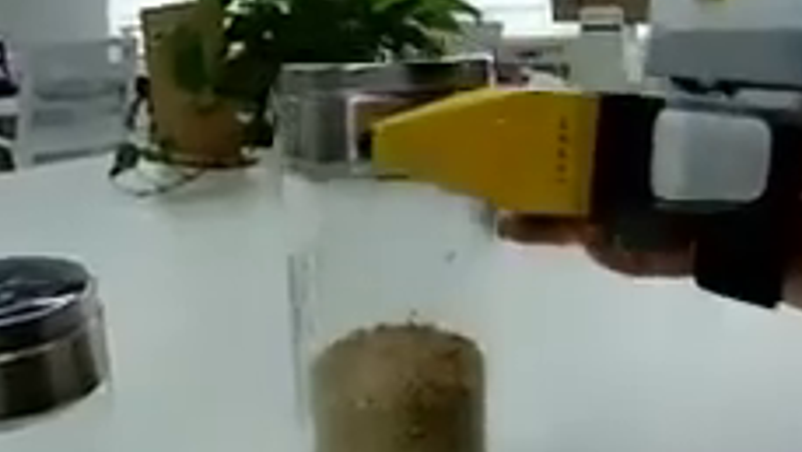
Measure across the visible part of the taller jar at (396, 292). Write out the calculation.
Actual size ≈ 4.6 cm
Opposite edges: (292, 292), (478, 292)
Apparent size = 478 − 292 = 186 px
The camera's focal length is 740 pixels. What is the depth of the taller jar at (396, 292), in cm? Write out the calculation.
Depth = focal length × actual size ÷ apparent size = 740 × 4.6 ÷ 186 = 18.3 cm
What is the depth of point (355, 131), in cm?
16.5
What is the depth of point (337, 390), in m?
0.18
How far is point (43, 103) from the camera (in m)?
2.39
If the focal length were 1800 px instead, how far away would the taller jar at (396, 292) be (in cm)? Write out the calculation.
Depth = focal length × actual size ÷ apparent size = 1800 × 4.6 ÷ 186 = 44.5 cm
